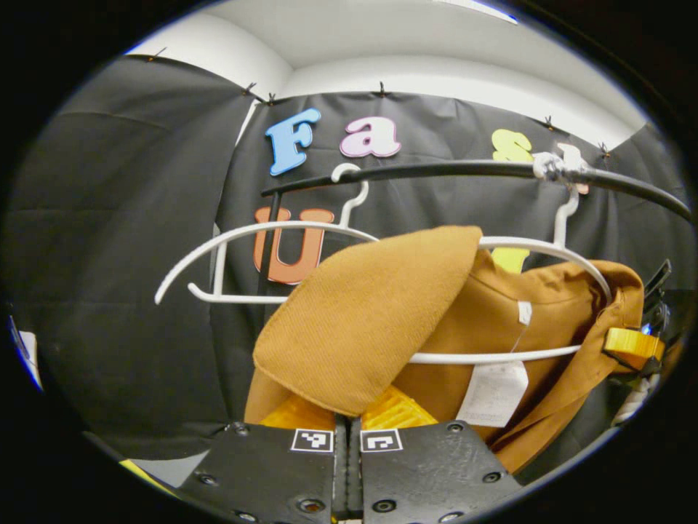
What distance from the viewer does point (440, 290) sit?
0.108 meters

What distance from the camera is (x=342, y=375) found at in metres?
0.090

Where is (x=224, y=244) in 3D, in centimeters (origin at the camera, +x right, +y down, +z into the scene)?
(-10.7, -1.8, 18.2)

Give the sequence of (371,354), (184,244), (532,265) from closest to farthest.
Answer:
(371,354), (532,265), (184,244)

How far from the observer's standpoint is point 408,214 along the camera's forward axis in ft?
2.303

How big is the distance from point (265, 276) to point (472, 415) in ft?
1.250

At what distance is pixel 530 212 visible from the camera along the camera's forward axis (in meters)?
0.575

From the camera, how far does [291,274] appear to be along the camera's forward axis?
77.9 cm

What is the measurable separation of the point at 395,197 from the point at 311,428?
732 mm

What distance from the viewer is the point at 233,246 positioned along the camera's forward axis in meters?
0.830

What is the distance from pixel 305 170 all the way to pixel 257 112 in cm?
54.0

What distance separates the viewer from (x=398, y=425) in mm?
75

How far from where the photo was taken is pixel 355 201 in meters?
0.272

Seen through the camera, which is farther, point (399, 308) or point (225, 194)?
point (225, 194)

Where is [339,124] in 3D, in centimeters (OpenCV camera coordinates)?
(-4.4, -61.9, 78.0)

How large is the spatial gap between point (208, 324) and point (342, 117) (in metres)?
1.080

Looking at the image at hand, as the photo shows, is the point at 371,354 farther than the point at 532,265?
No

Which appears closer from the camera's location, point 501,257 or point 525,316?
point 525,316

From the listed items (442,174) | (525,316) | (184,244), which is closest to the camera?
(525,316)

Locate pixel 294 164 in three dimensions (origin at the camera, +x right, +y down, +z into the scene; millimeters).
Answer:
(-210, -418, 808)

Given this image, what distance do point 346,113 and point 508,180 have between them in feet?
2.237

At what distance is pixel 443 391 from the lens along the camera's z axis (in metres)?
0.139

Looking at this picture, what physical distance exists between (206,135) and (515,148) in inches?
46.90
